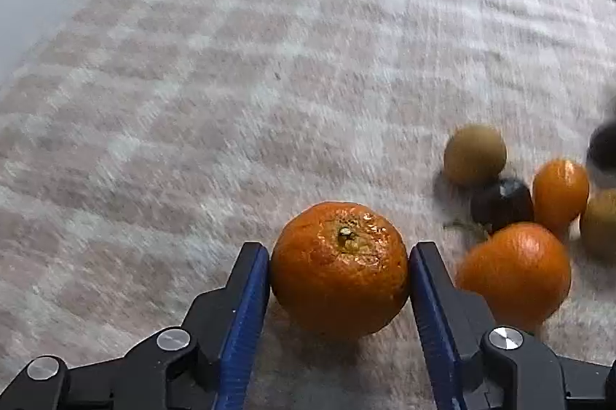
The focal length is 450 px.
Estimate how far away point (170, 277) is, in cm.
13.5
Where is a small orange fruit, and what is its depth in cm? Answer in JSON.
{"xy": [560, 195], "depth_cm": 15.6}
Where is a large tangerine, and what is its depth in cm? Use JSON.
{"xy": [339, 271], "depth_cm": 10.7}
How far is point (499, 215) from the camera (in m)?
0.153
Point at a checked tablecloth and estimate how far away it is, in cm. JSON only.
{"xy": [203, 93], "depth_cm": 19.7}
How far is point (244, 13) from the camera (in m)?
0.246
